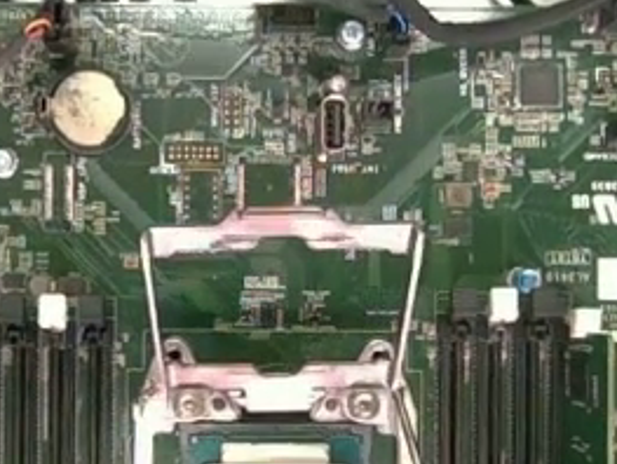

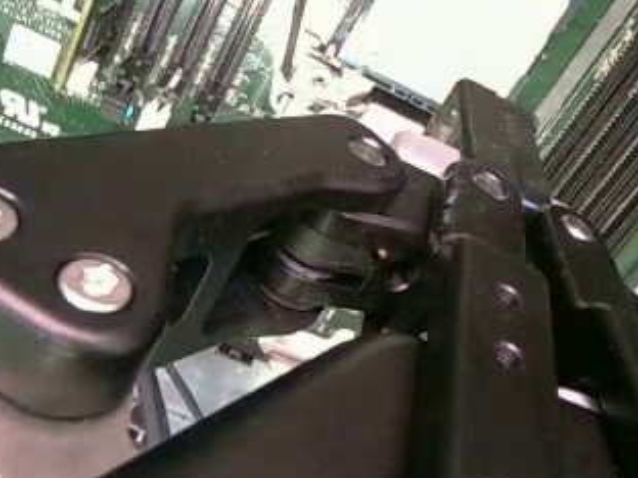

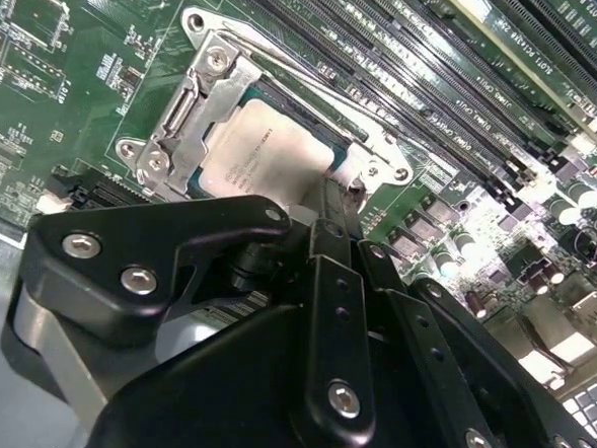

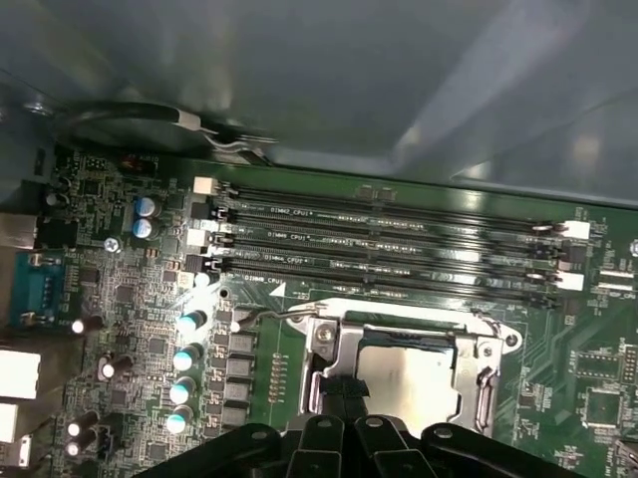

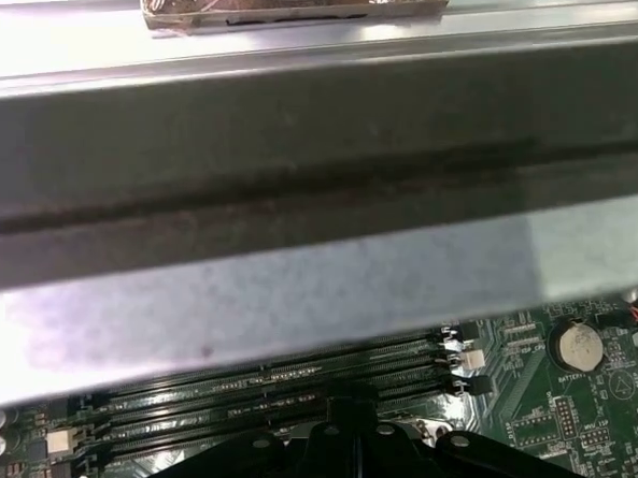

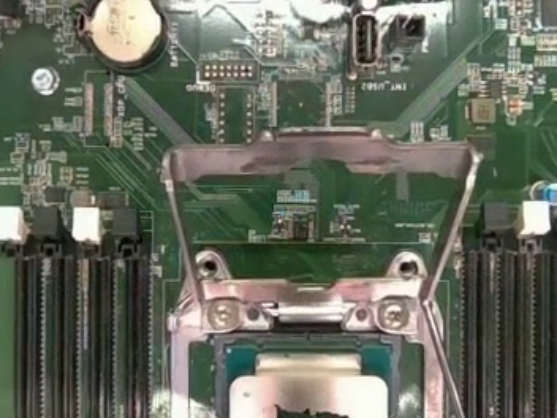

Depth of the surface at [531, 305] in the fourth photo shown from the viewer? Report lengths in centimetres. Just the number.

16.7

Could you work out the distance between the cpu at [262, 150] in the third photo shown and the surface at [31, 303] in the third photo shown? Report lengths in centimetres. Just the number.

9.7

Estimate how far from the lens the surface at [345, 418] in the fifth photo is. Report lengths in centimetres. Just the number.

11.5

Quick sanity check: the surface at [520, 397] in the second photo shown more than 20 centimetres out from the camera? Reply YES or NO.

NO

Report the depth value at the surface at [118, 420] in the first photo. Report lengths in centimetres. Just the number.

24.8

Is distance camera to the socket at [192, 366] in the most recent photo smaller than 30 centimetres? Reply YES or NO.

YES

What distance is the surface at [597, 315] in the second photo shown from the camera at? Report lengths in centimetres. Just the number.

10.3

